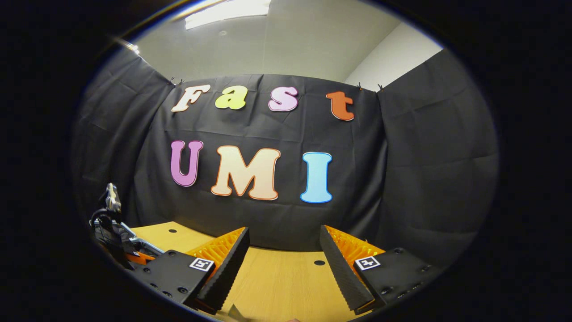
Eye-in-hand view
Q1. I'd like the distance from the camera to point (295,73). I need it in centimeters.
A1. 215.6 cm.

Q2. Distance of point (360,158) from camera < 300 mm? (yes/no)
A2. No.

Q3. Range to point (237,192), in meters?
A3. 0.753 m.

